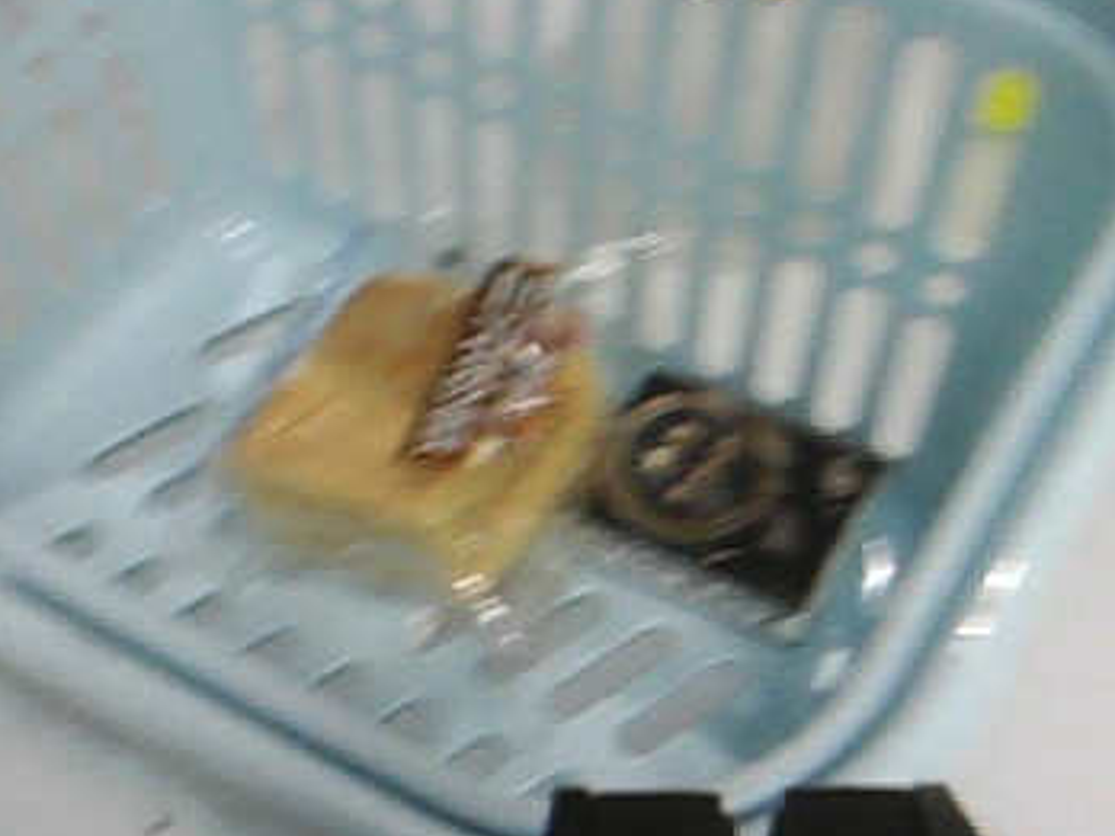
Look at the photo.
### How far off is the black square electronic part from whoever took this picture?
Around 42.4 cm

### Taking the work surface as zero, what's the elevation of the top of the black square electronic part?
Around 3.1 cm

